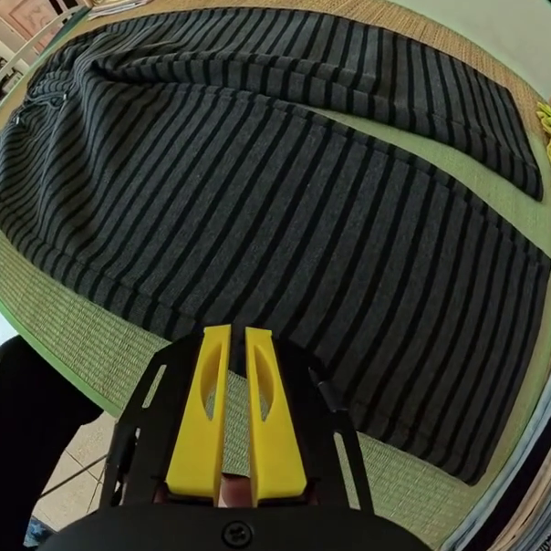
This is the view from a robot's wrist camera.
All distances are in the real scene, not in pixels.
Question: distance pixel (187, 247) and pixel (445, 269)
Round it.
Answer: Pixel (187, 247) and pixel (445, 269) are 23 cm apart.

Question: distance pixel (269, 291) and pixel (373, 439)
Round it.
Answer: Pixel (269, 291) and pixel (373, 439) are 15 cm apart.

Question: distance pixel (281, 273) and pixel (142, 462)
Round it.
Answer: Pixel (281, 273) and pixel (142, 462) are 17 cm apart.

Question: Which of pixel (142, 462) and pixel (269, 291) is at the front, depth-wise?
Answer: Comparing pixel (142, 462) with pixel (269, 291), the nearer to the camera is pixel (142, 462).

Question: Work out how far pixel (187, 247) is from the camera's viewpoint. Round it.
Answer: The camera is separated from pixel (187, 247) by 21 cm.

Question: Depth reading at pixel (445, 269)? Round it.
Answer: The image puts pixel (445, 269) at a depth of 20 cm.

